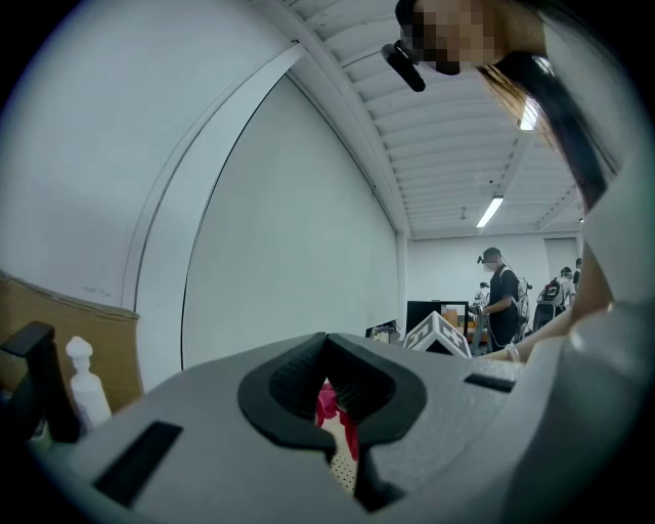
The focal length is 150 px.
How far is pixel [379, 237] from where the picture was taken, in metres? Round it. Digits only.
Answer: 2.34
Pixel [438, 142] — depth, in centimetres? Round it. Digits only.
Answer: 147
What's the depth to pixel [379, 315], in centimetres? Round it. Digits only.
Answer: 213
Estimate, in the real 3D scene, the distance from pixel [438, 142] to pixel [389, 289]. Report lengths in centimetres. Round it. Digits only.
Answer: 248
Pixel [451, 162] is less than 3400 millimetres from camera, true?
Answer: Yes
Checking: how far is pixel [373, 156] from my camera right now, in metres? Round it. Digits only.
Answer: 1.64
